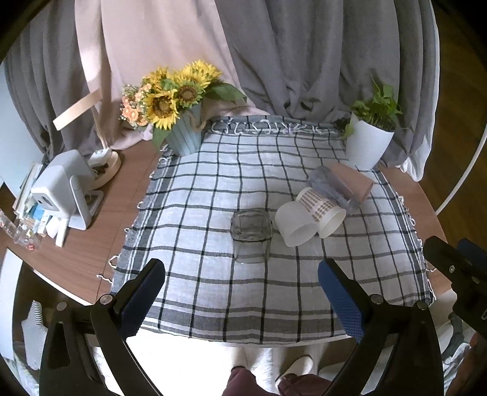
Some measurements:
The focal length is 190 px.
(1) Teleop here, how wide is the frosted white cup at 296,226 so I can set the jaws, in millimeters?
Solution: Somewhere near 63 millimeters.
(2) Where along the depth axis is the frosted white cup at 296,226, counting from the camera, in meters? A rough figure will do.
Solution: 0.30 meters or so.
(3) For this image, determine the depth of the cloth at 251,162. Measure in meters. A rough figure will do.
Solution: 0.50 meters, roughly.
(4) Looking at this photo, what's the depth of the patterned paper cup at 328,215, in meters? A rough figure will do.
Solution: The patterned paper cup at 328,215 sits about 0.31 meters away.
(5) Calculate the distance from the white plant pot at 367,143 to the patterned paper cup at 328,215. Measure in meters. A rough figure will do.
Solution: About 0.29 meters, straight-line.
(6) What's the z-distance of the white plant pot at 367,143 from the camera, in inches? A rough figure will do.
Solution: 16 inches.
